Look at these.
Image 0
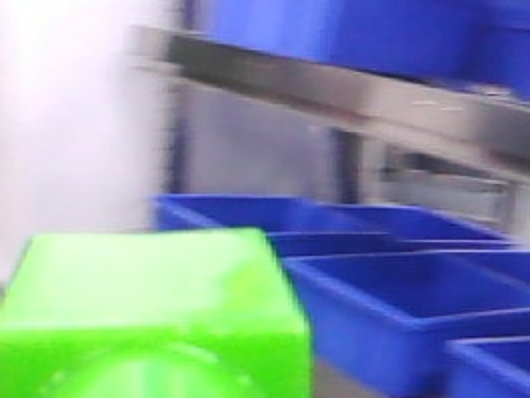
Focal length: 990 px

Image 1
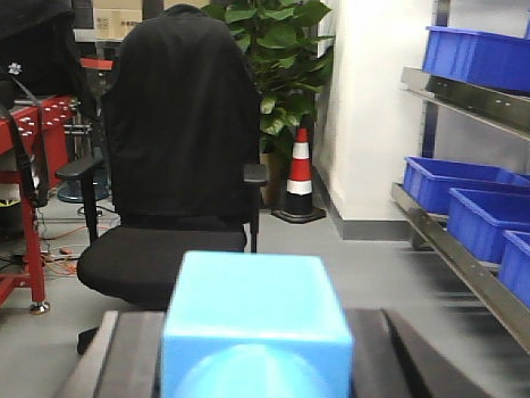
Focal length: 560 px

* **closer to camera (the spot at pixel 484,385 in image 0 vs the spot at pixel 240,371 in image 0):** the spot at pixel 240,371 in image 0
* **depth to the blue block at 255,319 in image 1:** 8 centimetres
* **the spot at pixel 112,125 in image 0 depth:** 218 centimetres
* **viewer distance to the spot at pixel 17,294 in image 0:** 9 centimetres
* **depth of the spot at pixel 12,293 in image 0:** 9 centimetres
